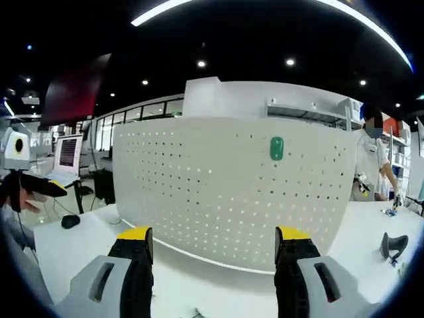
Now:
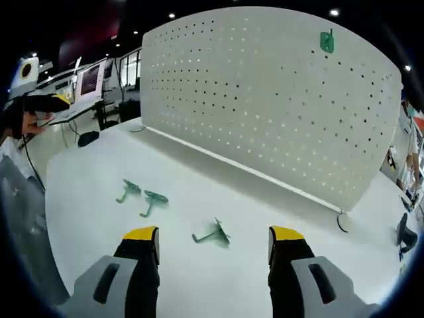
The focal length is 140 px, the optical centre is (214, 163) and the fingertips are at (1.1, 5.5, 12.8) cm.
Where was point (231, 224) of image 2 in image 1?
[206, 308]
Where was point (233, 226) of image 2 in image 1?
[208, 310]
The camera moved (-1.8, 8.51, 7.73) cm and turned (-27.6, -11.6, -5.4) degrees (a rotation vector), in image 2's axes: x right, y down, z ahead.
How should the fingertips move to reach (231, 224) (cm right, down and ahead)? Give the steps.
In image 1: (206, 308)
Lens distortion: too large to triangulate
Depth by eye ≈ 19.8 cm
Right of the camera ≈ 2.6 cm
Down from the camera ≈ 9.3 cm
Offset = (right, down, depth) - fingertips = (2.6, 9.3, 19.8) - (1.1, 5.5, 12.8) = (1.5, 3.8, 7.0) cm
If I closed now, would that point be between the fingertips? no
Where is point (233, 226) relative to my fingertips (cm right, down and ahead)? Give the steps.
In image 1: (208, 310)
Lens distortion: too large to triangulate
Depth by eye ≈ 19.5 cm
Right of the camera ≈ 2.9 cm
Down from the camera ≈ 9.5 cm
Offset = (right, down, depth) - fingertips = (2.9, 9.5, 19.5) - (1.1, 5.5, 12.8) = (1.8, 4.0, 6.7) cm
If I closed now, would that point be between the fingertips? no
